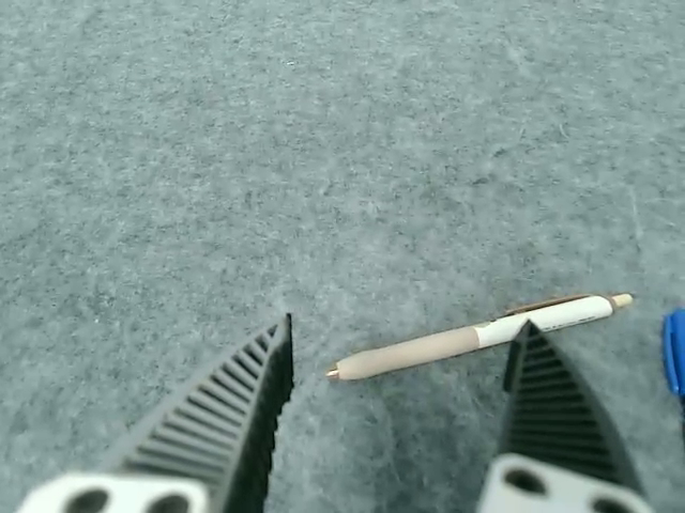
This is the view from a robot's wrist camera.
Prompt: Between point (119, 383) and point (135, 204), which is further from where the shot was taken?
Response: Point (135, 204) is more distant.

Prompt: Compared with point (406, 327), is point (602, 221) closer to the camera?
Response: nope

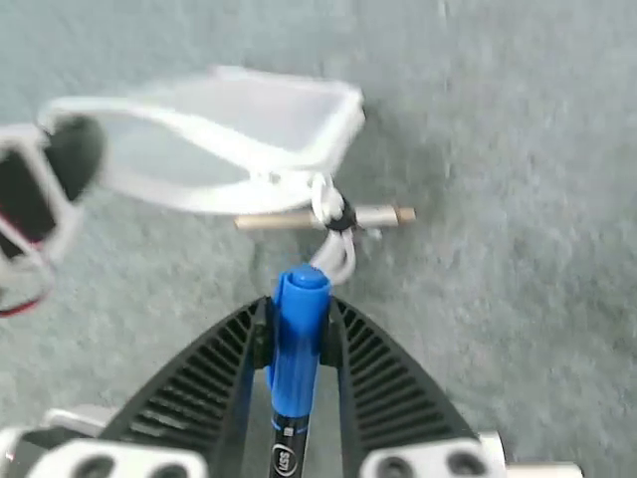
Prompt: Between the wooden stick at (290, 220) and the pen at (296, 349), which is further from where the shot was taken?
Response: The wooden stick is more distant.

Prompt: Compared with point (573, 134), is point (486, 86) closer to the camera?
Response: nope

